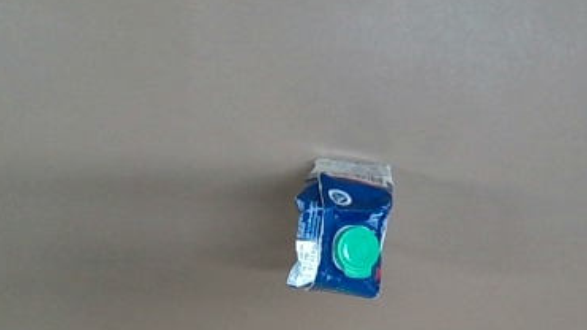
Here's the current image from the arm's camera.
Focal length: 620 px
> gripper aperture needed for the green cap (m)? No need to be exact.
0.03 m
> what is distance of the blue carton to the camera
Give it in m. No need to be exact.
0.43 m
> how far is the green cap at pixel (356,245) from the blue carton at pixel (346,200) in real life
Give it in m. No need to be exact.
0.03 m
